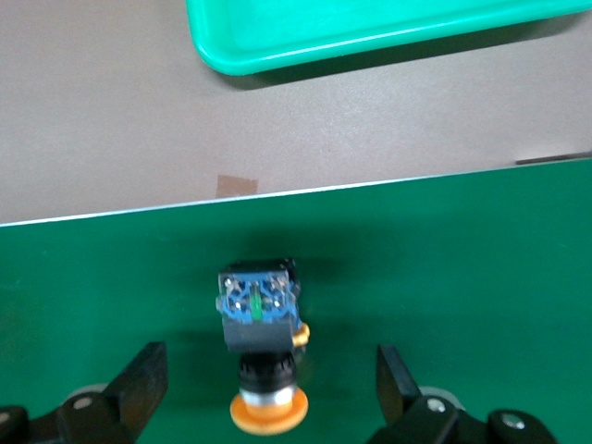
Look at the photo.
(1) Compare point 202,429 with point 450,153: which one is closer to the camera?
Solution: point 202,429
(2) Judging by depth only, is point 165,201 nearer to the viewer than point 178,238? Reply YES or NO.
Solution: NO
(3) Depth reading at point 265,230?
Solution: 184 mm
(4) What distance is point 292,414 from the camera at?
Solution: 152 mm
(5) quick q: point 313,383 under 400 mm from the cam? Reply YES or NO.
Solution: YES
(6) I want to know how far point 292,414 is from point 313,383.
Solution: 40 mm
